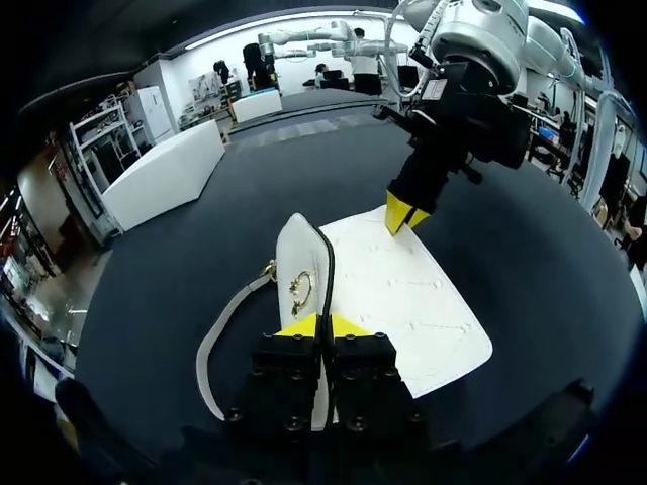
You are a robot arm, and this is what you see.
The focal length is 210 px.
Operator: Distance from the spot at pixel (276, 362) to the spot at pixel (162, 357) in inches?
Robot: It comes to 9.7 in.
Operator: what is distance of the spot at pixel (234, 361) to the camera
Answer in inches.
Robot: I'd say 7.5 in.
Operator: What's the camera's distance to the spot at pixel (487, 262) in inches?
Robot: 9.0 in from the camera.
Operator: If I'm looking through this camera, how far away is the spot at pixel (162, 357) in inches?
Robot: It's 7.4 in away.
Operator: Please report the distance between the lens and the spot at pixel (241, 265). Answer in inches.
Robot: Somewhere near 11.4 in.
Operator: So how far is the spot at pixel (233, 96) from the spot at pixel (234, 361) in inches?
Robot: ~209.7 in
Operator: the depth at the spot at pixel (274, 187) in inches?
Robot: 17.3 in.
